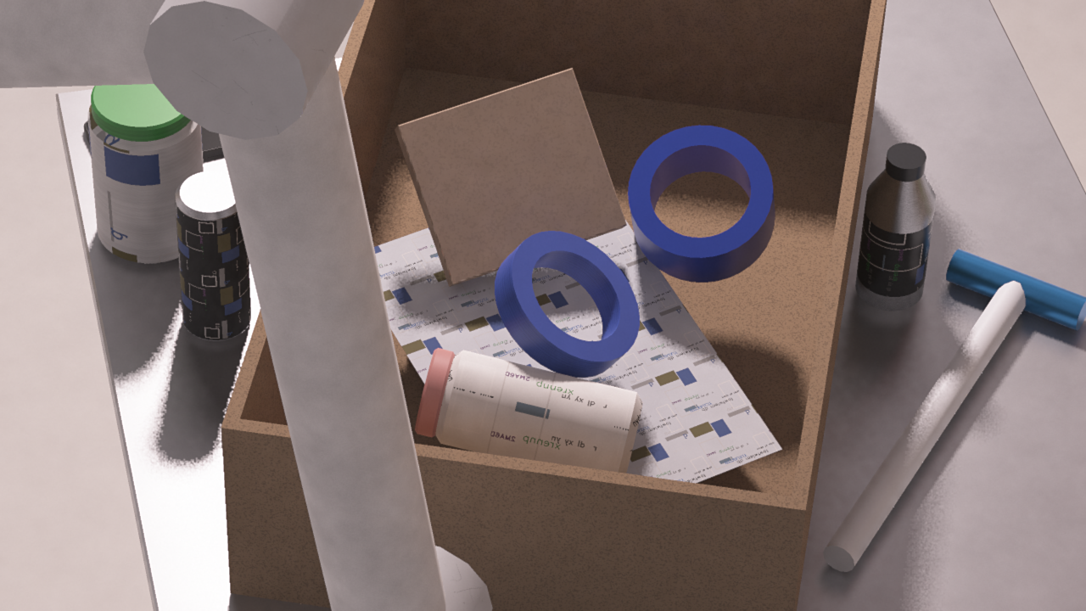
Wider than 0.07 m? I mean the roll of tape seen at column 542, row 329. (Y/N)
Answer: Y
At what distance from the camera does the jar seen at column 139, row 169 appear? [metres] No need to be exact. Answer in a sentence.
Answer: It's 2.7 m away.
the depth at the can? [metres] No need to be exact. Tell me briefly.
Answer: Depth: 2.6 m.
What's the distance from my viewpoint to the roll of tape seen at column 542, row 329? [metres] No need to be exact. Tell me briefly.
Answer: Maybe 2.5 m.
